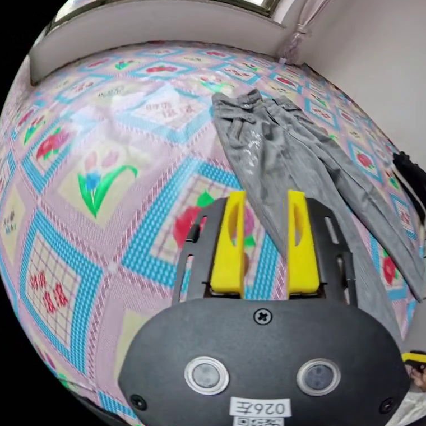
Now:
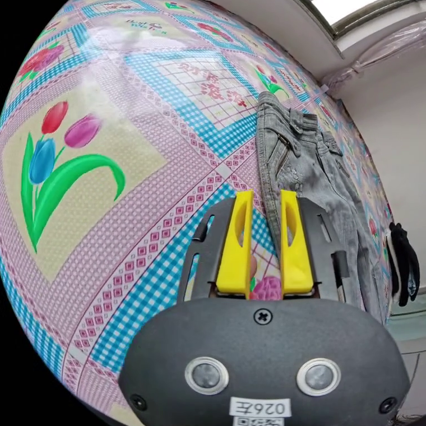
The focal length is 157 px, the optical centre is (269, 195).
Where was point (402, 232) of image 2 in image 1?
[403, 156]
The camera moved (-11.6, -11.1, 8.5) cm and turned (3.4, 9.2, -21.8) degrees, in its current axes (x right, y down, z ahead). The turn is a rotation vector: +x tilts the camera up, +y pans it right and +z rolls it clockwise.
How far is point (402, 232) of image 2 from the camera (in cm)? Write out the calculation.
Same point in image 1: (403, 156)
Lens distortion: too large to triangulate
Estimated depth ≈ 77.7 cm
